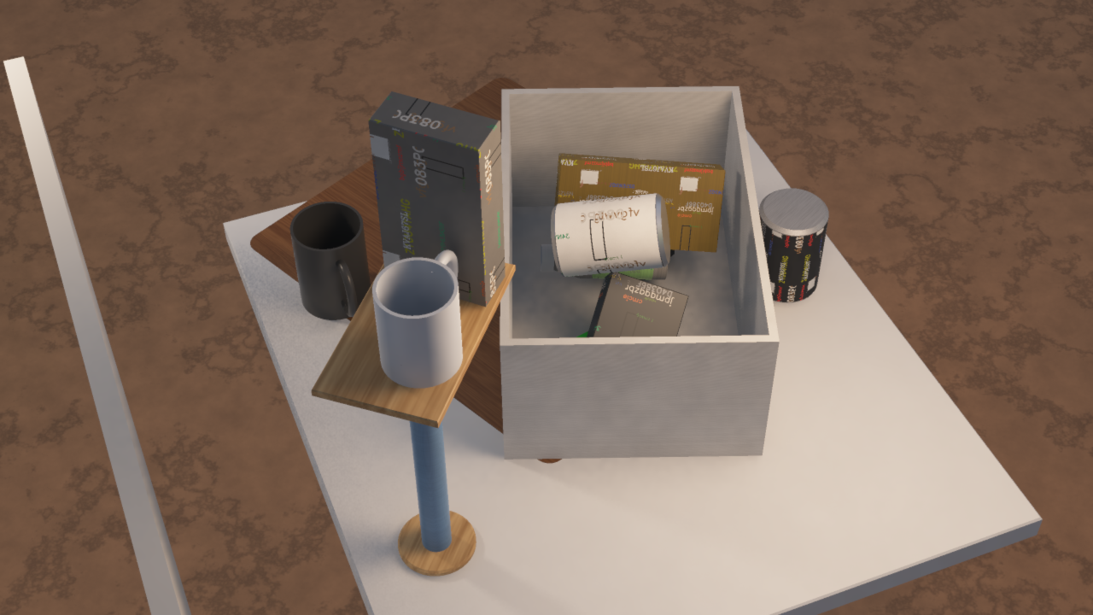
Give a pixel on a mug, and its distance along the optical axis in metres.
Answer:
(420, 337), 1.213 metres

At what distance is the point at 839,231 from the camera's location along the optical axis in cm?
308.9

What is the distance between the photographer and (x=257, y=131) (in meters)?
3.307

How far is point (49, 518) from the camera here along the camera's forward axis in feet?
8.605

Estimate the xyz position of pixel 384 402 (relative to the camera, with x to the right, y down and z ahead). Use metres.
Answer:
(-0.127, 0.075, 1.245)

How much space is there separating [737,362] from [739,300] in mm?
206

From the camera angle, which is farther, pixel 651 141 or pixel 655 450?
pixel 651 141

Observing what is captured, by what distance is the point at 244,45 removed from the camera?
11.518 ft

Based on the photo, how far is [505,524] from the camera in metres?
1.542

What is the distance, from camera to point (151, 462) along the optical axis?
270.2 cm

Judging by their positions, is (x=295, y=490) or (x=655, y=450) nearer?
(x=655, y=450)

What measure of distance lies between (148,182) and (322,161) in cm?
35.1

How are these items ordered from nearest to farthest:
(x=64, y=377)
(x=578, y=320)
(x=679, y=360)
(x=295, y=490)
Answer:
1. (x=679, y=360)
2. (x=578, y=320)
3. (x=295, y=490)
4. (x=64, y=377)

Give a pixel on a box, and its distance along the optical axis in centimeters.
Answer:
[636,309], 160.1 centimeters

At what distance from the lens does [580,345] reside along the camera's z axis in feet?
4.842

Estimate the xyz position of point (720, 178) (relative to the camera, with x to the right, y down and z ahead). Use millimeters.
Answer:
(182, -136, 1663)

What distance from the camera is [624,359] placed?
149.1 cm

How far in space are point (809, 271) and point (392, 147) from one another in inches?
25.02

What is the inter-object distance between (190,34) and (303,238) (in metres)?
1.968
